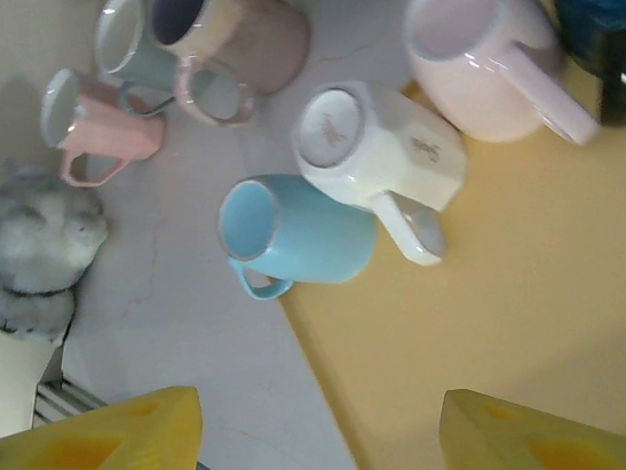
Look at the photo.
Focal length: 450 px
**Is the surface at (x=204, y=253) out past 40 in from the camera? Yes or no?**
No.

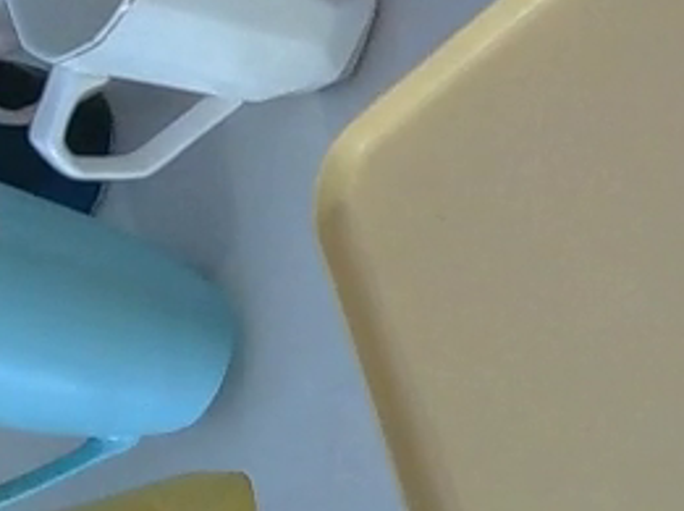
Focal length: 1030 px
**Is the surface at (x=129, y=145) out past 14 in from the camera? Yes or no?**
Yes.

